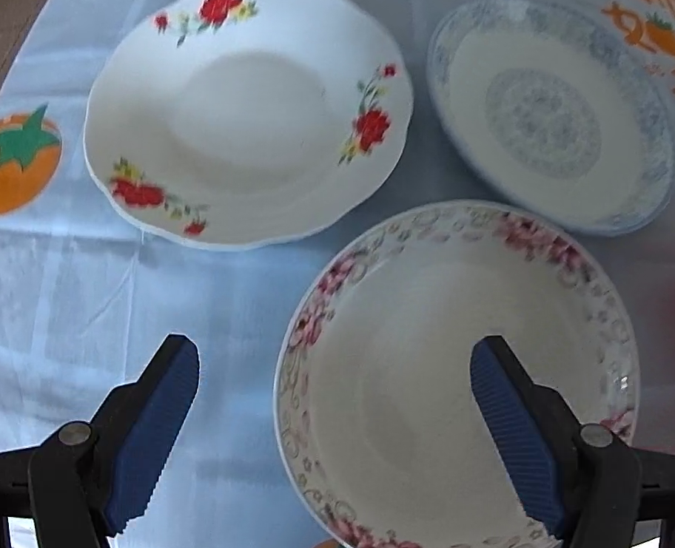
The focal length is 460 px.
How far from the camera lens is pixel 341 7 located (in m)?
0.239

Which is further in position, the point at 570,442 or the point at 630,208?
the point at 630,208

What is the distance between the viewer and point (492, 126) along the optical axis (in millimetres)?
250

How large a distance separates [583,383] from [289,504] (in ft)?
0.518

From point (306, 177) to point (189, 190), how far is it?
6.1cm

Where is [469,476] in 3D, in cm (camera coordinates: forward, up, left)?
(19.9, -10.0, -6.3)

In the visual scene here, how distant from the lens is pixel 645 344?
0.733ft

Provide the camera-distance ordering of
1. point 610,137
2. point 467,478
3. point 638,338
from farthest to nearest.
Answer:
point 610,137 > point 638,338 > point 467,478

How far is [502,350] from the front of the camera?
10.8cm

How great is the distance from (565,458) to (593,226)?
17.7 centimetres

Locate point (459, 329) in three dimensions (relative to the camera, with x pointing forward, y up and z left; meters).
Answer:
(0.220, -0.028, -0.061)

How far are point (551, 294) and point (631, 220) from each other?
67 millimetres

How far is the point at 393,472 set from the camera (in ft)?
0.648

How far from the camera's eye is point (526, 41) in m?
0.265

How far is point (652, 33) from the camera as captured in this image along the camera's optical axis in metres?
0.296

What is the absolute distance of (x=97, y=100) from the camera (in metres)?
0.215

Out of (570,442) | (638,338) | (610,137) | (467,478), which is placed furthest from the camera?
(610,137)

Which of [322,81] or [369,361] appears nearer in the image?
[369,361]

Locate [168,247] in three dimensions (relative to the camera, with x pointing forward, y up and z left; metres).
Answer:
(0.225, 0.013, 0.088)

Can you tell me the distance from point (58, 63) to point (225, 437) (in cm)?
27.4

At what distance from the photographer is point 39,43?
261 millimetres

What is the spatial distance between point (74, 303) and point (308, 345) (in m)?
0.130

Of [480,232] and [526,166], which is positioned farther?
[526,166]
